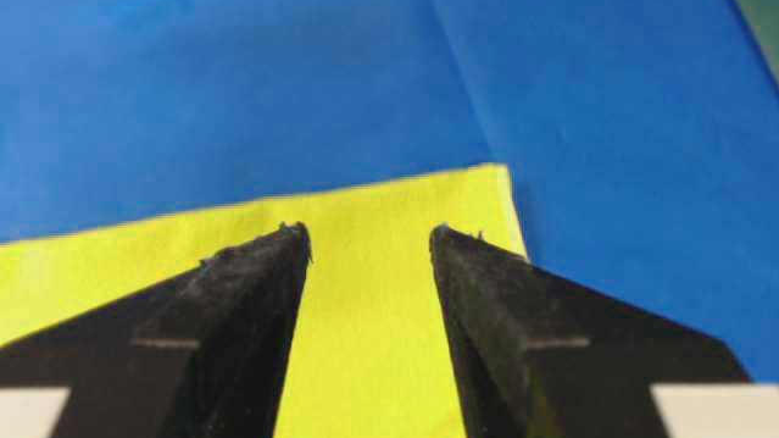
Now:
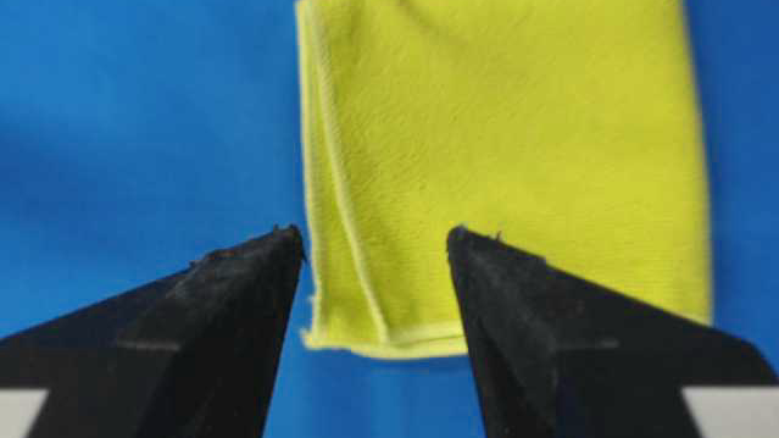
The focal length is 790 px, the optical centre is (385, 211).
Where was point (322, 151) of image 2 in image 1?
out of view
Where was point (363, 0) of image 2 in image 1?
out of view
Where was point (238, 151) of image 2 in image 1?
out of view
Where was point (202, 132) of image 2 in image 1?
out of view
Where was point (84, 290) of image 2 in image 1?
out of view
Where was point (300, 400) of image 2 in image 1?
out of view
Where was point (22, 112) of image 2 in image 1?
out of view
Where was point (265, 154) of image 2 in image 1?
out of view
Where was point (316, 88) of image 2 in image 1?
out of view
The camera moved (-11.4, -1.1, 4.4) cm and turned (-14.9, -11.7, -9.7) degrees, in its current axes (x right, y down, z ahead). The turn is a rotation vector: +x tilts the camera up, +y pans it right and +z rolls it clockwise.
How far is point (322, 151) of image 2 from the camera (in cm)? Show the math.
In image 1: out of view, so can't triangulate
Depth by eye: about 32.0 cm
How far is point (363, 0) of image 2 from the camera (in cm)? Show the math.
In image 1: out of view, so can't triangulate
Depth by eye: about 33.1 cm
